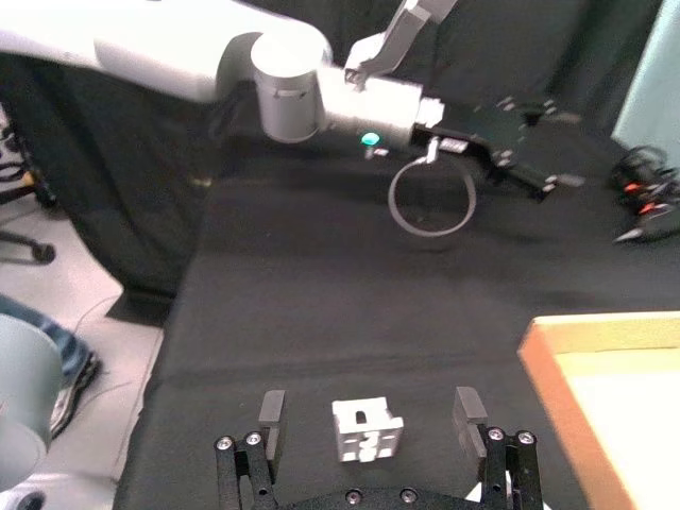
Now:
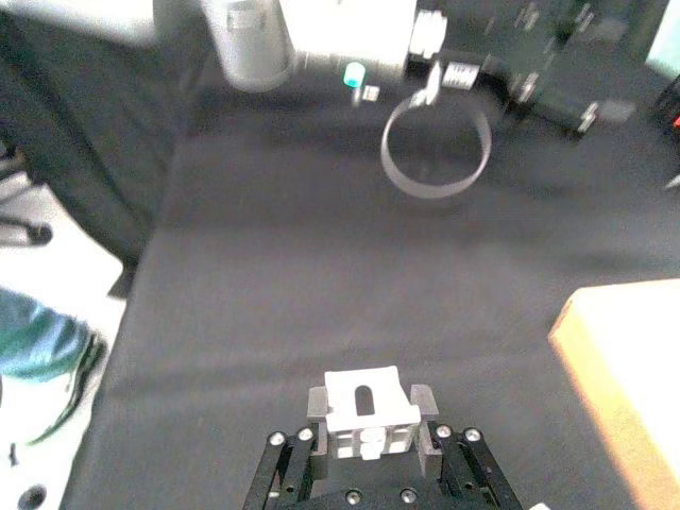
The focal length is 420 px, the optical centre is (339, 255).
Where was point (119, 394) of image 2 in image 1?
[174, 382]
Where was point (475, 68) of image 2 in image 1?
[464, 142]
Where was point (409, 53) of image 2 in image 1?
[415, 123]
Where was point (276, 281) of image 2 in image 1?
[299, 299]
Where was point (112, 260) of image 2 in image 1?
[112, 283]
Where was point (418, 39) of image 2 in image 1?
[420, 117]
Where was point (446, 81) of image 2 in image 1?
[443, 146]
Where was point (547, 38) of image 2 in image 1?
[519, 122]
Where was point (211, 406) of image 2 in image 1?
[249, 394]
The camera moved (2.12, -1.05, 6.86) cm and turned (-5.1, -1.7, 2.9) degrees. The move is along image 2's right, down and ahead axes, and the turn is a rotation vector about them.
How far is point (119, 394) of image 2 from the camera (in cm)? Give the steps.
Match in image 1: (174, 382)
Lens distortion: small
With the camera's turn undone = (174, 382) rotated by (5.1, 1.7, -2.9) degrees = (197, 349)
Disparity in x = 197 - 119 = 78 px
Pixels from centre = 197 - 339 = -142 px
Depth = (focal length · move right - pixels from centre · move ahead) / disparity = (420 · 2.12 - (-142) · 6.86) / 78 = (890.4 - (-974.12)) / 78 = 1864.52 / 78 = 23.9 cm
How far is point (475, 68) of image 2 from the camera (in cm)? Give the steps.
Match in image 1: (464, 142)
Lens distortion: small
With the camera's turn undone = (464, 142) rotated by (5.1, 1.7, -2.9) degrees = (475, 93)
Disparity in y = 93 - 68 = 25 px
Pixels from centre = 93 - 255 = -162 px
Depth = (focal length · move down - pixels from centre · move ahead) / disparity = (420 · (-1.05) - (-162) · 6.86) / 25 = (-441 - (-1111.32)) / 25 = 670.32 / 25 = 26.8 cm
